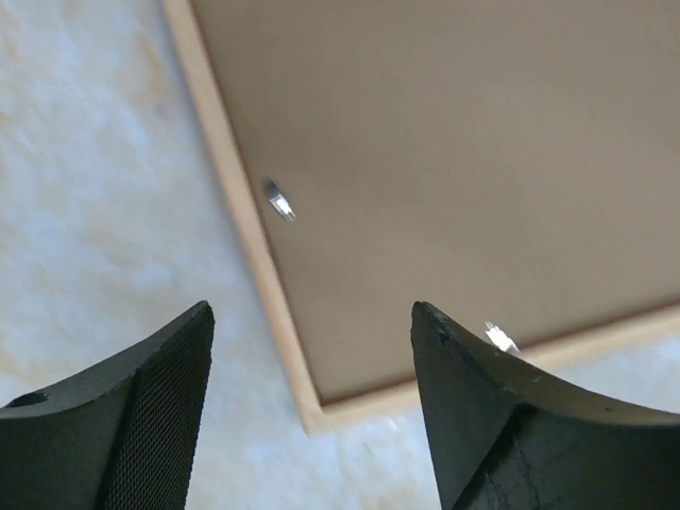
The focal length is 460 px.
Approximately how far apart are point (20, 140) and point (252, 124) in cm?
13.6

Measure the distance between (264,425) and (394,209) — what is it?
0.16 m

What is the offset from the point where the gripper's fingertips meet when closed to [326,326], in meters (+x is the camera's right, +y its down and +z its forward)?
(0.000, 0.025, 0.135)

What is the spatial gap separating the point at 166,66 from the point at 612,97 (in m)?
0.25

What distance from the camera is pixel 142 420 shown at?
0.281ft

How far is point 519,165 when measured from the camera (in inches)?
10.63

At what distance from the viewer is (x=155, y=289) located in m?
0.28

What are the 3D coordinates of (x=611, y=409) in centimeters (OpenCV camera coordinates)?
(4.0, 2.3, 7.0)

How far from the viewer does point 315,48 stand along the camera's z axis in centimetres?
25.4

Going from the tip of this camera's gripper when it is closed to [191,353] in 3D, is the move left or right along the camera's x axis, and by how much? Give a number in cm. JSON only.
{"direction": "left", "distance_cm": 3.1}

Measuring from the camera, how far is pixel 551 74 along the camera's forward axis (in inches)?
10.38

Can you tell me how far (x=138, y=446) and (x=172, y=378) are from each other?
0.82 inches

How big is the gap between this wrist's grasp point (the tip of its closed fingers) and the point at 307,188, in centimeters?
13.3

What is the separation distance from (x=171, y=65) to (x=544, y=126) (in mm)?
215

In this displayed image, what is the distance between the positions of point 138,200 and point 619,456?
0.876ft

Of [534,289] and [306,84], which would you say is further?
[534,289]

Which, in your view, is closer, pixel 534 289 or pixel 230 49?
pixel 230 49

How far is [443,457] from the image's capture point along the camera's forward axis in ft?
0.37

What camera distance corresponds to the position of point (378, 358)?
0.29m

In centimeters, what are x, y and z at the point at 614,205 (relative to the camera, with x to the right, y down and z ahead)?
(16.2, -2.9, 27.9)

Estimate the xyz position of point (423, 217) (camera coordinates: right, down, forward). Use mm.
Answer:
(48, -22, 273)

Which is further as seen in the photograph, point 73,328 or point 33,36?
point 73,328

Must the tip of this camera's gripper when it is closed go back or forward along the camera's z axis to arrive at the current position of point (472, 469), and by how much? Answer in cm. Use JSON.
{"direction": "back", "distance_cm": 5.7}

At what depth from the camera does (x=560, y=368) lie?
0.30 meters

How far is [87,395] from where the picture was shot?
0.07 m
